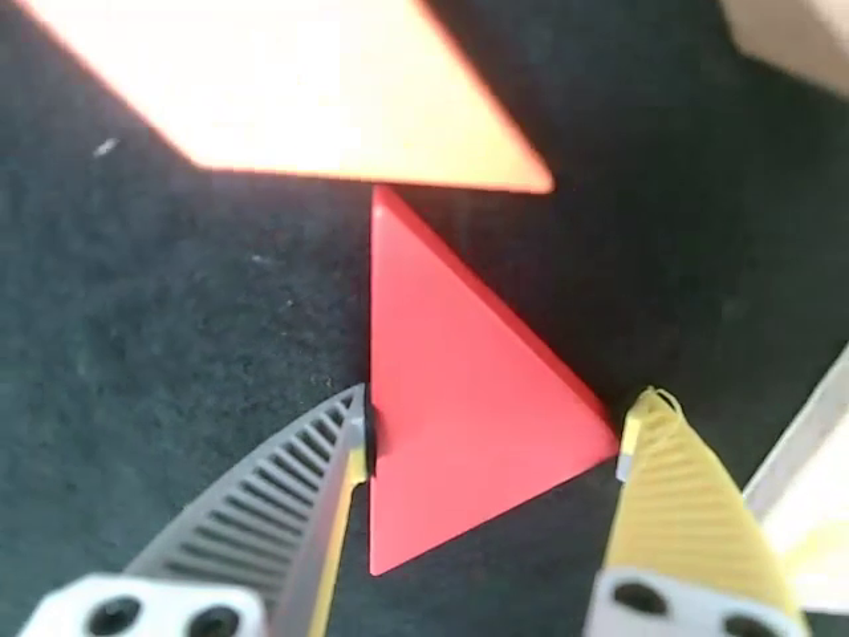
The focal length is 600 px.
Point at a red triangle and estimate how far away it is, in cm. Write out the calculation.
Location: (457, 402)
Edges: (370, 382), (578, 380)
Apparent size = √((578 - 370)² + (382 - 380)²) = 208 px
True size ≈ 3.6 cm
Distance from the camera = focal length · true size / apparent size = 600 · 3.6 / 208 = 10.4 cm
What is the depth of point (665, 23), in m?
0.072
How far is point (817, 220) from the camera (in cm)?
8.6
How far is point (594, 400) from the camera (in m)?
0.106
